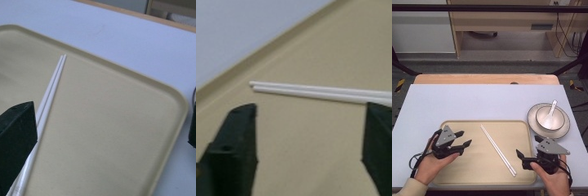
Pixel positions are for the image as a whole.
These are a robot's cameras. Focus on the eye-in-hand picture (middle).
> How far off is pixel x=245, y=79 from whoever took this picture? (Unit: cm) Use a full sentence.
The distance between the lens and pixel x=245, y=79 is 22.9 centimeters.
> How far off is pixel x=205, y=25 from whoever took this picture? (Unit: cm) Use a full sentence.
The distance between the lens and pixel x=205, y=25 is 29.0 centimeters.
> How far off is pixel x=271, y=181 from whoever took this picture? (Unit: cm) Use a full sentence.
The distance between the lens and pixel x=271, y=181 is 16.7 centimeters.
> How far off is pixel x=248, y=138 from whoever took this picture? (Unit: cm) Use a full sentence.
The distance between the lens and pixel x=248, y=138 is 8.7 centimeters.
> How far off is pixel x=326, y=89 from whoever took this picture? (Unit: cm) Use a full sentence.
The distance between the lens and pixel x=326, y=89 is 21.7 centimeters.
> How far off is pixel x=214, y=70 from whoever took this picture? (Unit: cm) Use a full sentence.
The distance between the lens and pixel x=214, y=70 is 24.0 centimeters.
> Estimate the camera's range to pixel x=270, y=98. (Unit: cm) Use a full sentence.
The camera is separated from pixel x=270, y=98 by 21.4 centimeters.
